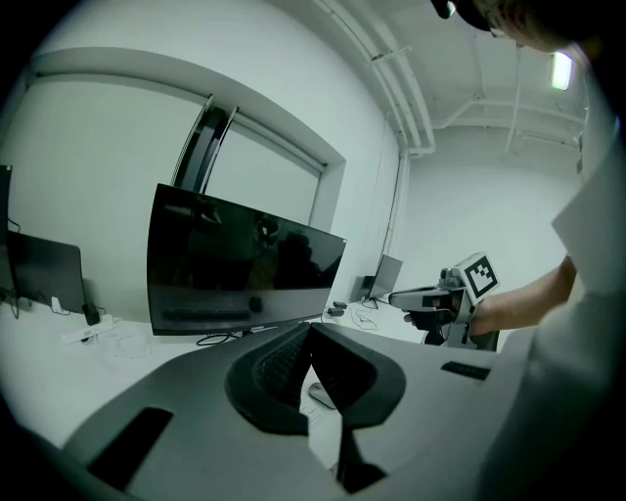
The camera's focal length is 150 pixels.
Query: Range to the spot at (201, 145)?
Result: It's about 53.8 centimetres away.
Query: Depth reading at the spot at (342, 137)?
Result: Looks like 84.1 centimetres.
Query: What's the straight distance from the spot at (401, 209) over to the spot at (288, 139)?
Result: It comes to 159.1 centimetres.
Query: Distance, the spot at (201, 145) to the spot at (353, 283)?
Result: ~147.1 centimetres
